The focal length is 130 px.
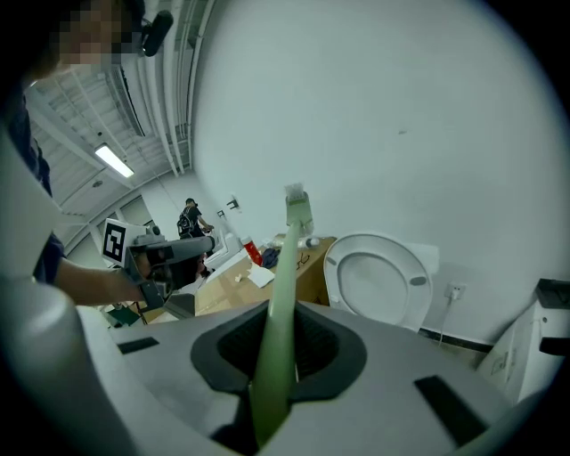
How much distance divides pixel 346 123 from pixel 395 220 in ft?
1.271

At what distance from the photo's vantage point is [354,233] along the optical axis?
0.336 m

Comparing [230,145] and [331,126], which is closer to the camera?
[331,126]

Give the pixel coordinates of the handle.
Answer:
(280, 303)

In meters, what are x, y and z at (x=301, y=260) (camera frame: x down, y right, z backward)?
(0.143, 0.079, -0.650)

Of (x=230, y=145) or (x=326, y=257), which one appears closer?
(x=326, y=257)

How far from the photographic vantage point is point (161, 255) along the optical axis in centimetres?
15.1

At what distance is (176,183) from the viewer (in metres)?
2.557

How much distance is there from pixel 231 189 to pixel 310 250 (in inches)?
48.46

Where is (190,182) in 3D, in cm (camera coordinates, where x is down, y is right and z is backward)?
(-117.9, -226.8, -270.7)

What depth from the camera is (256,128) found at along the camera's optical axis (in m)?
0.679

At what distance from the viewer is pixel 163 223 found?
8.175ft

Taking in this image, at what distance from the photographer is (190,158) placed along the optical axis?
7.191 ft

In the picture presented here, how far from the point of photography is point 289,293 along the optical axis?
0.331ft

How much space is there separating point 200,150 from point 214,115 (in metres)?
0.942

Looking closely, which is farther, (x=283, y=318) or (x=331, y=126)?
(x=331, y=126)

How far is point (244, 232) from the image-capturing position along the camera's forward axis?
6.370 feet

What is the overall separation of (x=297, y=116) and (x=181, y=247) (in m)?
0.640

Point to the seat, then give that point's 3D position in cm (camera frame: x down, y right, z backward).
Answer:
(381, 281), at (14.3, 27.3, -32.1)
